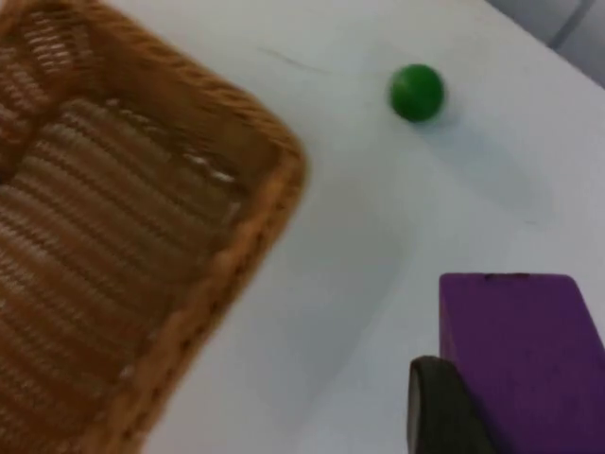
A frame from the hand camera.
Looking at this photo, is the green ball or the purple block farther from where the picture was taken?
The green ball

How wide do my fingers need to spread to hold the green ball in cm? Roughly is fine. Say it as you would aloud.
Four centimetres

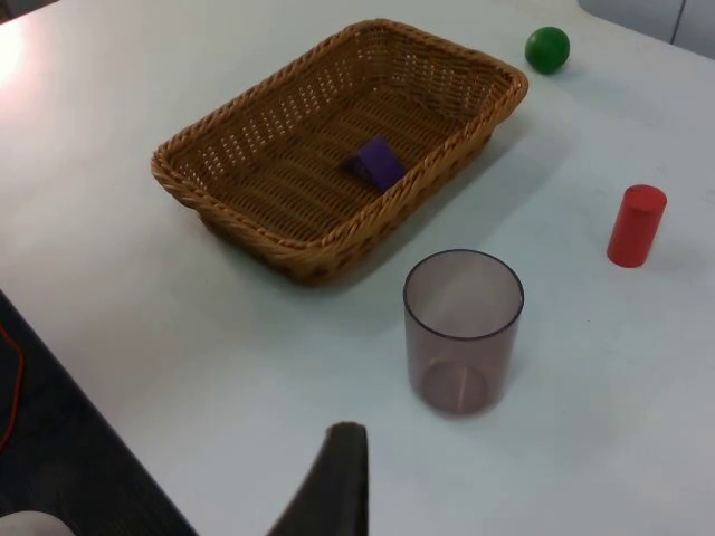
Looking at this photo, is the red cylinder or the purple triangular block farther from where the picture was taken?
The purple triangular block

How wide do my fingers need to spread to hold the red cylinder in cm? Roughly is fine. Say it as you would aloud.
Three centimetres

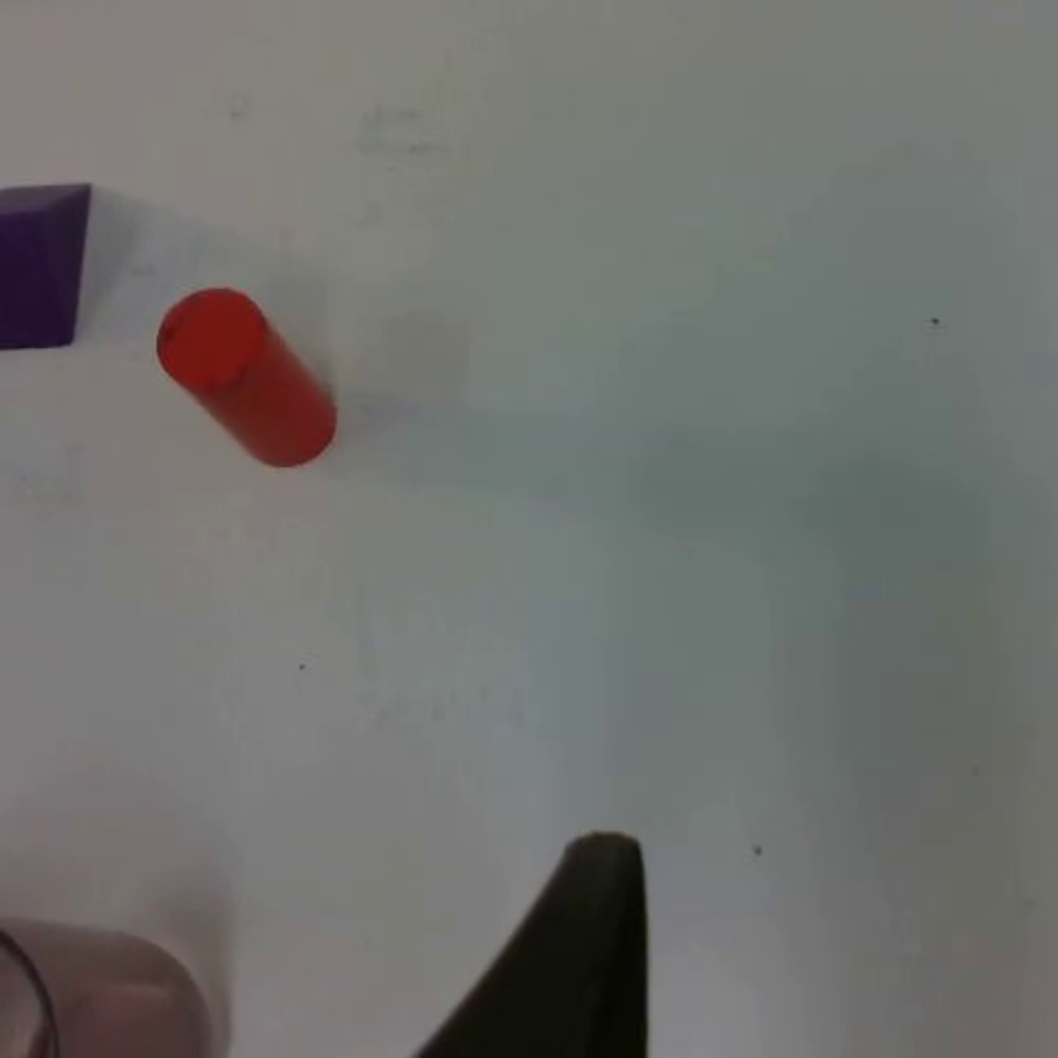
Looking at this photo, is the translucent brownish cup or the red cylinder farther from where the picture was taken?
The red cylinder

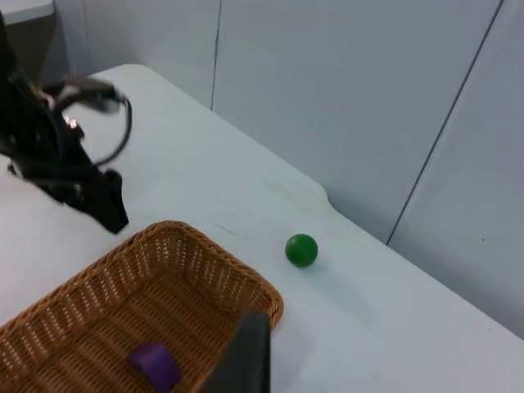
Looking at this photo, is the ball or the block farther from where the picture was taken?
The ball

